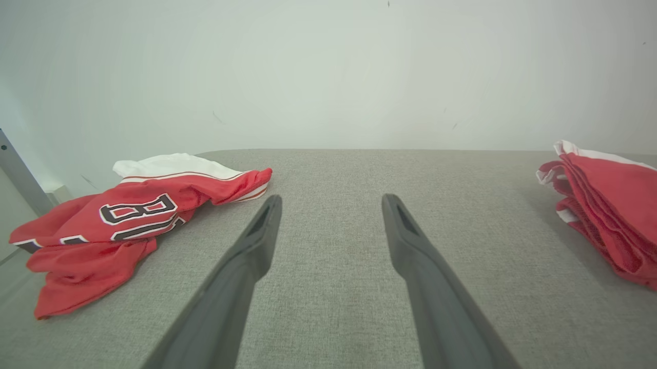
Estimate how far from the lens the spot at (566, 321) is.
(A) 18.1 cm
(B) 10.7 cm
A
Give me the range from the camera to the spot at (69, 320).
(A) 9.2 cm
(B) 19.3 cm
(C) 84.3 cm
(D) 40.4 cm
B
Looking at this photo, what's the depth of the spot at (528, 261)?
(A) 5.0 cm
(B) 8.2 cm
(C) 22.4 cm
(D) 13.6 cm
C
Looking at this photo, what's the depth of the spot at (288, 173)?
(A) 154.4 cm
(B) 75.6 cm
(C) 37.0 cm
C
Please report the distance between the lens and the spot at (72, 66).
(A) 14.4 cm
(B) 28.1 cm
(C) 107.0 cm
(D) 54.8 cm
D
